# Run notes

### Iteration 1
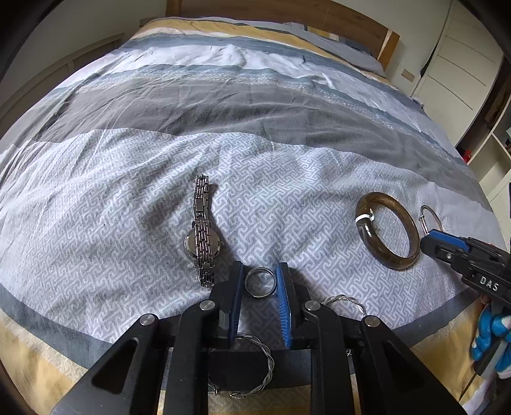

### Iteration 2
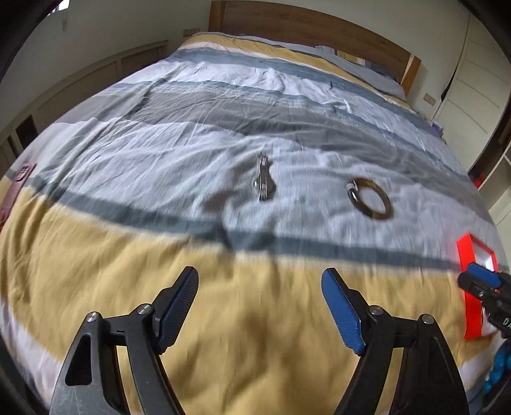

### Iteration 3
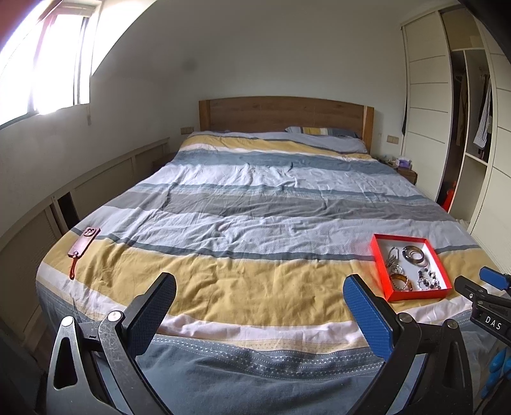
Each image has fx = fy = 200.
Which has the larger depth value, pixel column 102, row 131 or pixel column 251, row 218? Looks like pixel column 102, row 131.
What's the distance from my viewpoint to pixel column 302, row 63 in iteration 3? It's about 154.7 cm away.
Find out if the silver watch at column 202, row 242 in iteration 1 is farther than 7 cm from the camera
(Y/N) Y
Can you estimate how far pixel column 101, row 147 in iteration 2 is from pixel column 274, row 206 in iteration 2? Around 29.3 cm, point to point.
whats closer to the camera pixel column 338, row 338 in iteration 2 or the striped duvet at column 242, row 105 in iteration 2 Closer: pixel column 338, row 338 in iteration 2
